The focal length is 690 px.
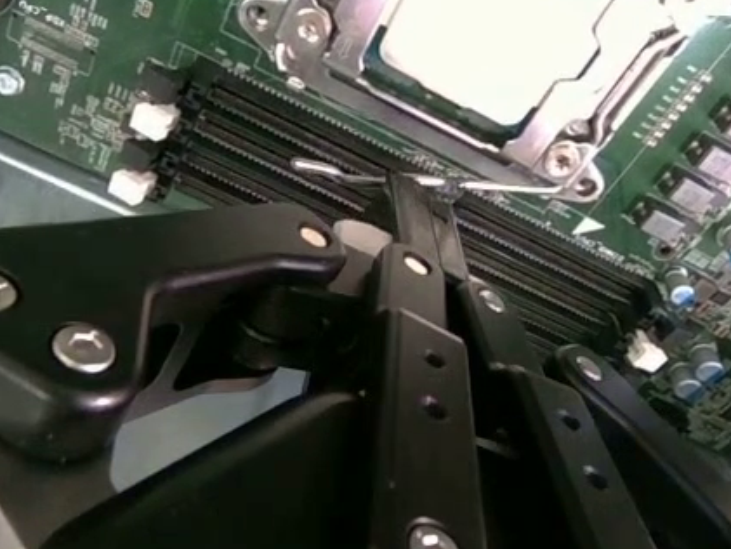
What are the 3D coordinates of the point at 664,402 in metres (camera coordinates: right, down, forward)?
(0.098, 0.042, 0.227)

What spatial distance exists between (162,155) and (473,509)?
0.423 ft

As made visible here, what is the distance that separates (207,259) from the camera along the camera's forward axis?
94mm

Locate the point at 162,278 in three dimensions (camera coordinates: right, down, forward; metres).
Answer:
(-0.026, 0.001, 0.086)

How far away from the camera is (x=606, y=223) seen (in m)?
0.188

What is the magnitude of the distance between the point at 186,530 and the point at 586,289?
6.26 inches

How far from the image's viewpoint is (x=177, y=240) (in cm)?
9.4

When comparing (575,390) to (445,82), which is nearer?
(575,390)

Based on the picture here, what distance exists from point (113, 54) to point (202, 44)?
23 millimetres

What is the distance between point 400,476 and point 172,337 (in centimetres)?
4.0

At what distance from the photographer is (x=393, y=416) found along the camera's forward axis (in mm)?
78

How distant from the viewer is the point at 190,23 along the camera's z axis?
6.45 inches

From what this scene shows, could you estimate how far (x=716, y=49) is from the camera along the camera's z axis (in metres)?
0.159

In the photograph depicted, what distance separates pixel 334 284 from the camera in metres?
0.110

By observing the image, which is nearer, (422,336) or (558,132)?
(422,336)

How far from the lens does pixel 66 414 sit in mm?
66

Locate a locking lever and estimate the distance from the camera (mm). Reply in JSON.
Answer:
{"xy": [323, 167], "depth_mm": 182}

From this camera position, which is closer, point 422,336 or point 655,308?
point 422,336
